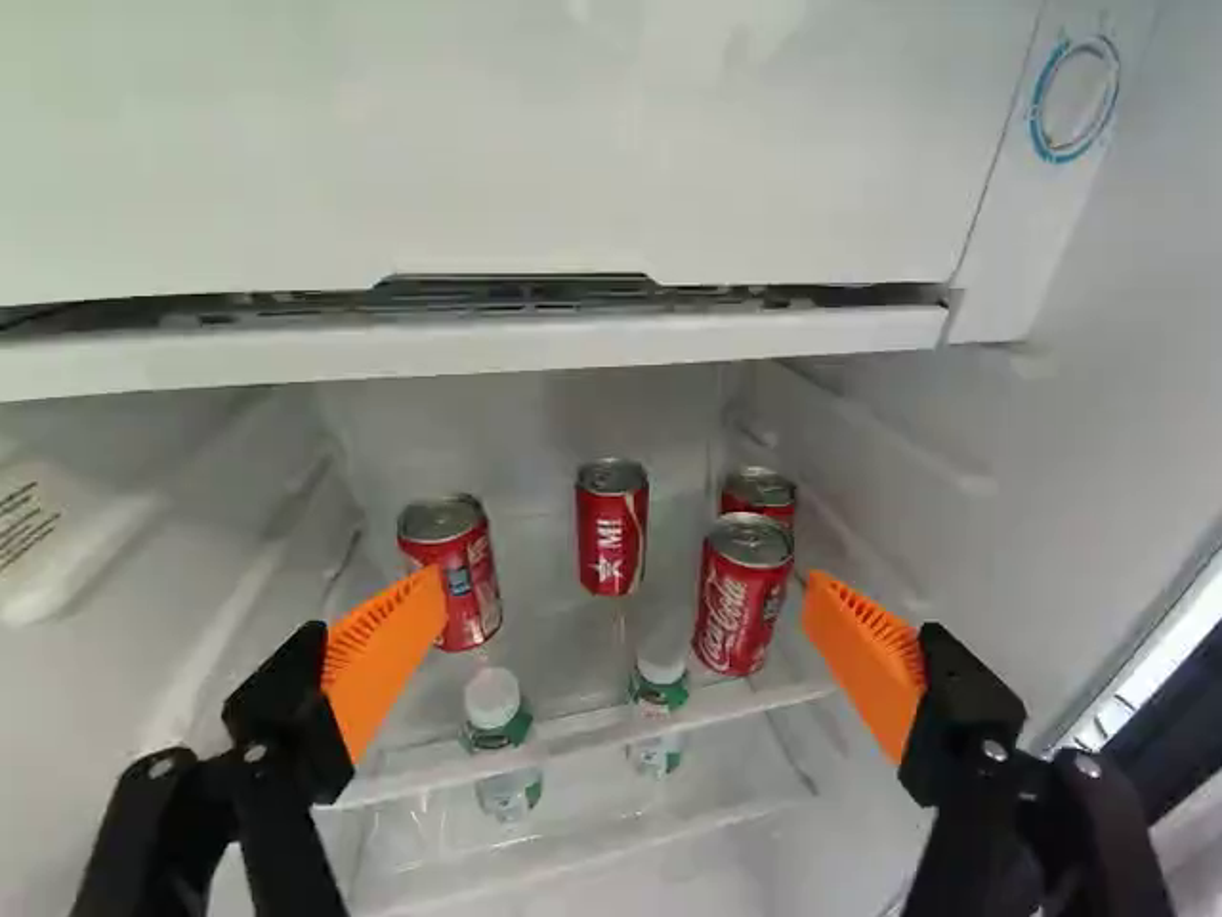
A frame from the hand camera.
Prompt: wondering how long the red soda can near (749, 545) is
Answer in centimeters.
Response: 11.1 centimeters

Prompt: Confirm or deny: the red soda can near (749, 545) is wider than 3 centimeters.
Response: Yes

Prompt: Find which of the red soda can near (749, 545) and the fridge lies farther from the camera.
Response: The red soda can

